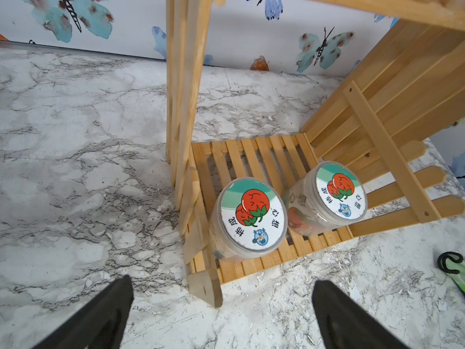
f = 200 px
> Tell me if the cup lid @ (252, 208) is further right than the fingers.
Yes
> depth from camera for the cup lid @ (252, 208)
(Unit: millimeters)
215
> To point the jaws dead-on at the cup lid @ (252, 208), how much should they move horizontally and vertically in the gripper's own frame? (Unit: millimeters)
right 34, then down 38
